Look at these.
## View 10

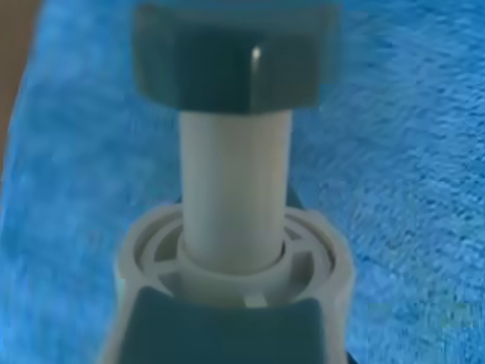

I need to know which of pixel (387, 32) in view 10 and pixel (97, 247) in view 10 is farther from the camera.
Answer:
Looks like pixel (97, 247) in view 10.
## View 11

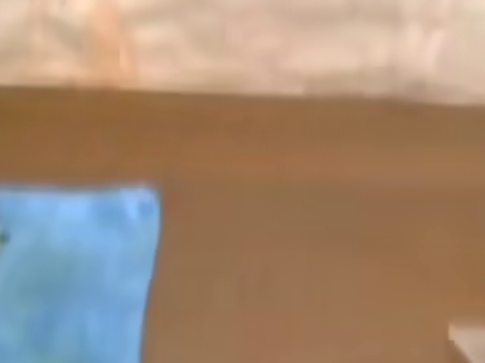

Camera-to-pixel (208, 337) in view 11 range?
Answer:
Around 50.7 centimetres.
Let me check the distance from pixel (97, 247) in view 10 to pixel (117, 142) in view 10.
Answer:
I get 4.6 centimetres.
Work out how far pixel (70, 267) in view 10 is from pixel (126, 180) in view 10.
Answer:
Roughly 5.0 centimetres.
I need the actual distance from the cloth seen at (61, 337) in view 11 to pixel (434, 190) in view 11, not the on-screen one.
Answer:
38.9 centimetres or so.
